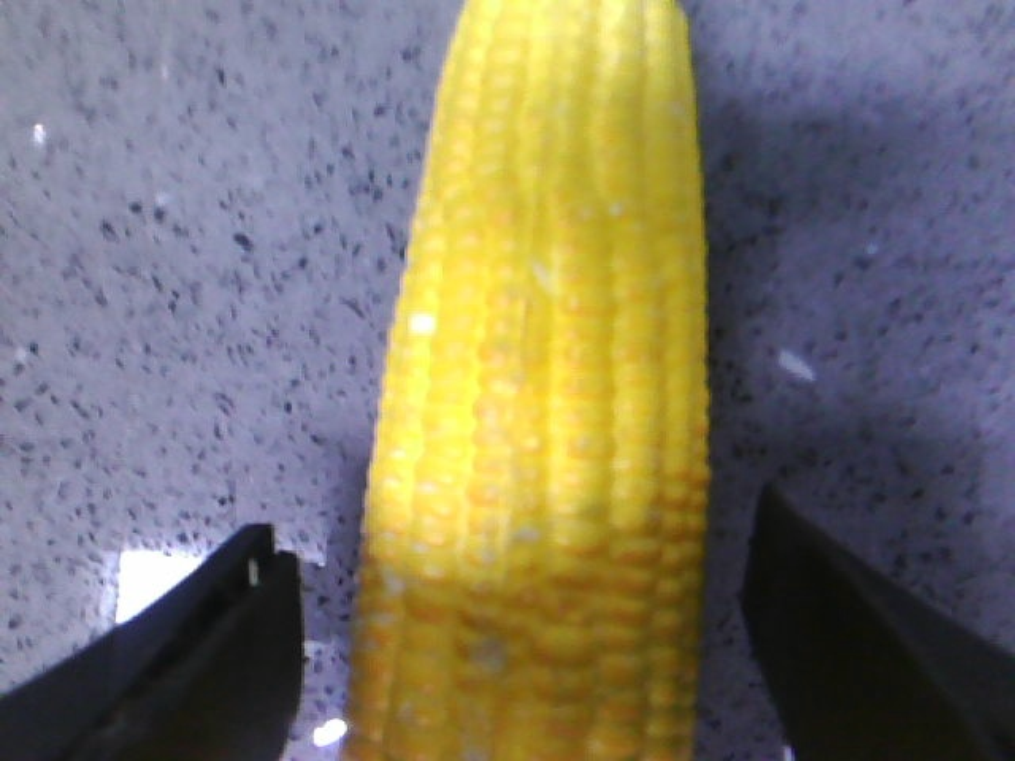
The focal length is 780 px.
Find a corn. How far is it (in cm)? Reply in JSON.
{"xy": [527, 633], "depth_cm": 9.9}
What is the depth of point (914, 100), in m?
0.15
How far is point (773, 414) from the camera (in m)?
0.15
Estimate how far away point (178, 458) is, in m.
0.15
